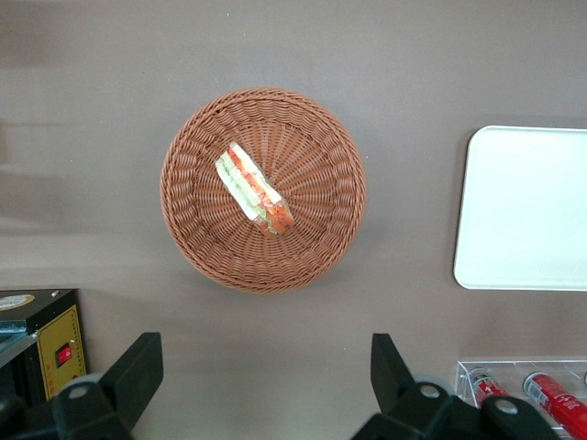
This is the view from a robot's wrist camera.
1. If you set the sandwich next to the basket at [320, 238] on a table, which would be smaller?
sandwich
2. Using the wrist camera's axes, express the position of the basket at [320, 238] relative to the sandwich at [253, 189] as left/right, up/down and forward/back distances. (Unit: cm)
9.2 to the right, then 6.7 down, then 10.9 forward
